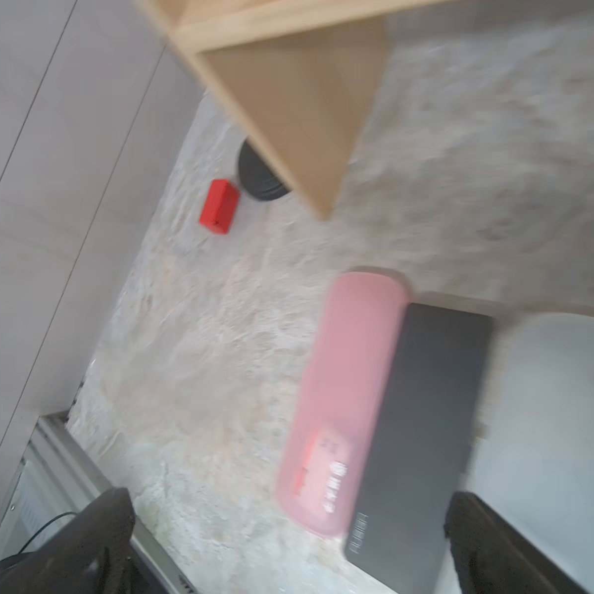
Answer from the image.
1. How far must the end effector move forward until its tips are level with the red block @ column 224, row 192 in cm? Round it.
38
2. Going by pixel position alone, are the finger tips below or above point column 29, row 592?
Above
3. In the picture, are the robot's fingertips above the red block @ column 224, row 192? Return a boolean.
False
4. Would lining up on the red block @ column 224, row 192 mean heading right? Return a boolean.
False
